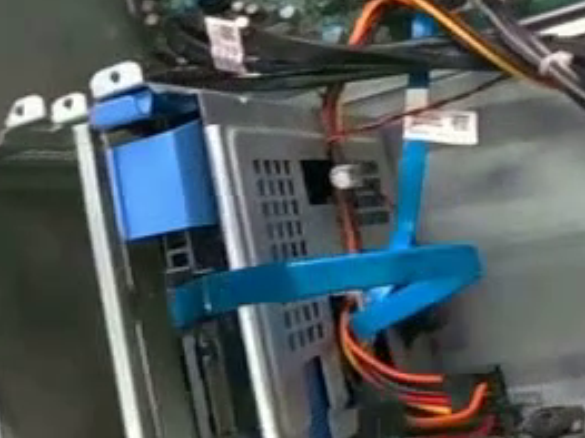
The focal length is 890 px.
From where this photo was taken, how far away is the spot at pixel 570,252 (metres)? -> The camera is 0.349 metres from the spot at pixel 570,252.
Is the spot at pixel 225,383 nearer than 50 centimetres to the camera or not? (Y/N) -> Y
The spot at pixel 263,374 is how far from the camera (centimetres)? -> About 24.2 centimetres from the camera.
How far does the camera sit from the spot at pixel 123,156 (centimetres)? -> 24.6 centimetres or so.
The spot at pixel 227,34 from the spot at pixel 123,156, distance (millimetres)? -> approx 83 millimetres
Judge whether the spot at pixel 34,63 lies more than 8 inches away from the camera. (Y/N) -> Y
